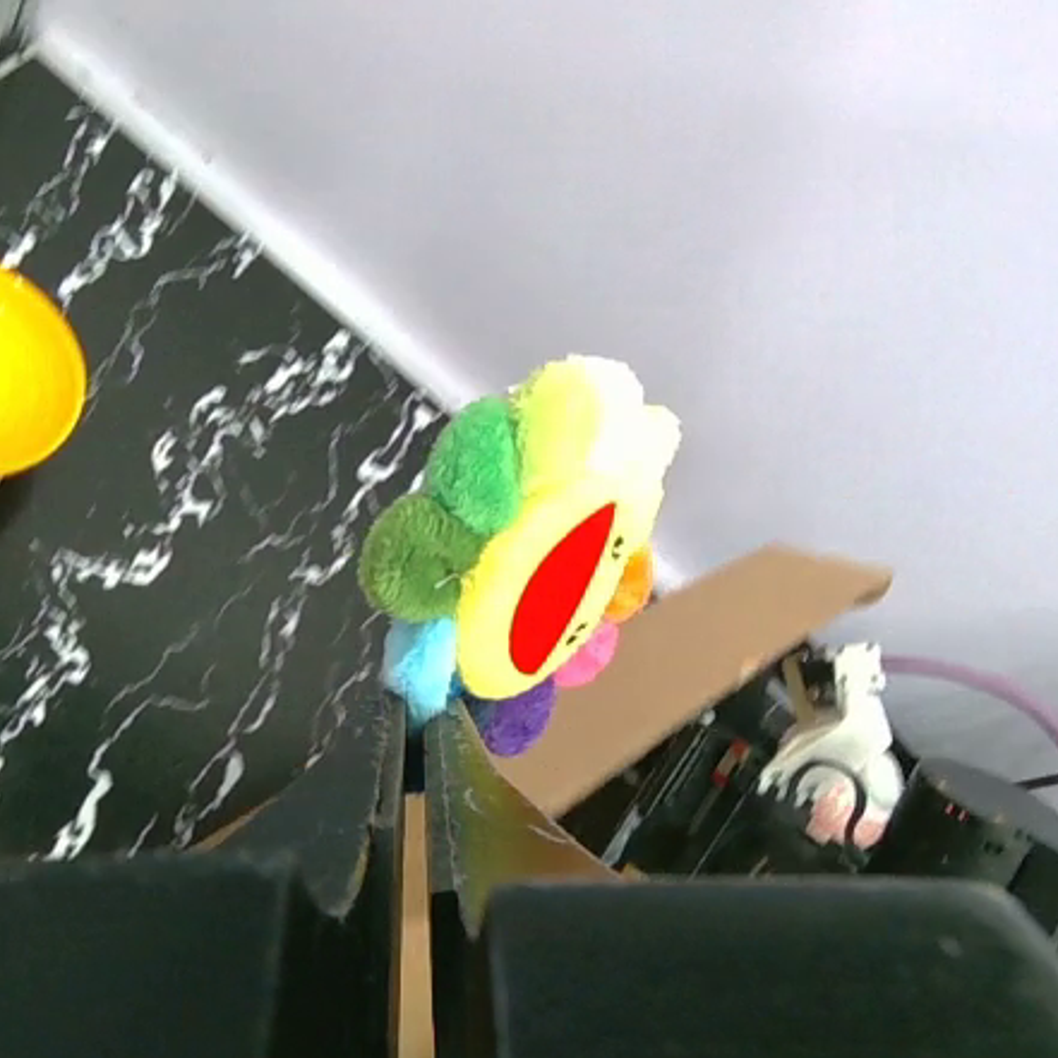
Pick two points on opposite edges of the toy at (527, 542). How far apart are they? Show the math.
Physical span ≈ 5.6 cm
Endpoints: (409, 701), (642, 390)
Span in pixels = √((642 − 409)² + (701 − 390)²) = 389 px
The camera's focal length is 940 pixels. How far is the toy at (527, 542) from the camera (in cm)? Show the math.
Depth = focal length × physical span / span in pixels = 940 × 5.6 / 389 = 13.5 cm
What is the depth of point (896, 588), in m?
0.730
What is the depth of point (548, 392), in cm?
12.8
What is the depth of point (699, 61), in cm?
49.9
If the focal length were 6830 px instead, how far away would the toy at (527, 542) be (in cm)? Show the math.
Depth = focal length × physical span / span in pixels = 6830 × 5.6 / 389 = 98.3 cm
